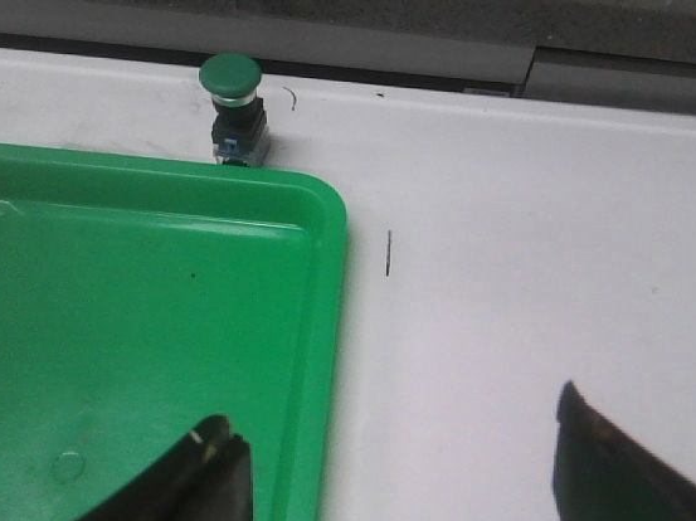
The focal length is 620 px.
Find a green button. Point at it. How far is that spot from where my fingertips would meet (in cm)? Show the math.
Where the fingertips would meet: pixel (402, 457), depth ~ 11.7 cm
Green button: pixel (229, 74), depth ~ 38.4 cm
Forward = object depth - fingertip depth = 38.4 - 11.7 = 26.7 cm
Right of the fingertips ~ -10.0 cm
Down from the fingertips ~ -16.3 cm
Total distance = sqrt(forward**2 + right**2 + down**2) = sqrt(26.7**2 + (-10.0)**2 + (-16.3)**2) = 32.8 cm
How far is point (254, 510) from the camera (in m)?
0.32
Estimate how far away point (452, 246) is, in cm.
42.5
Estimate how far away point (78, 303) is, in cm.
37.2
